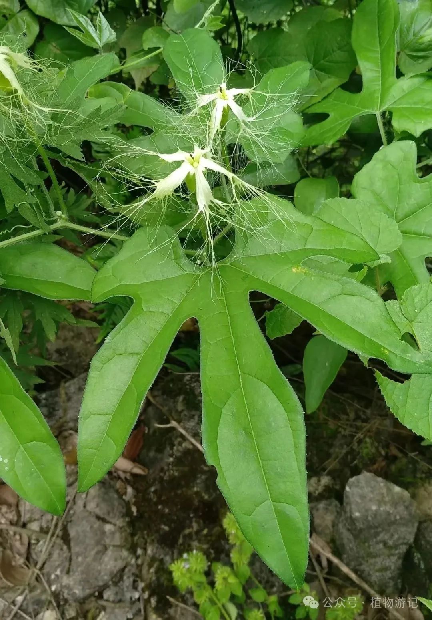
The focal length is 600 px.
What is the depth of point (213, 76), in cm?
34.6
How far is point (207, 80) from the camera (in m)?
0.346
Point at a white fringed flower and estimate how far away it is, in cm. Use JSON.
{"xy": [195, 171], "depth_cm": 26.7}
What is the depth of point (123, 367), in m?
0.276
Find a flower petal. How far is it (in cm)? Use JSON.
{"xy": [203, 191], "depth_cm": 27.1}
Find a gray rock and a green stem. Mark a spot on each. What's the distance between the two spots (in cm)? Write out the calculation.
Gray rock: at (377, 530), depth ≈ 46.6 cm
Green stem: at (53, 179), depth ≈ 31.1 cm
Difference across the image ≈ 31.9 cm
Depth difference = 46.6 - 31.1 = 15.5 cm
Straight-line distance = √(difference across the image² + depth difference²) = √(31.9² + 15.5²) = 35.5 cm
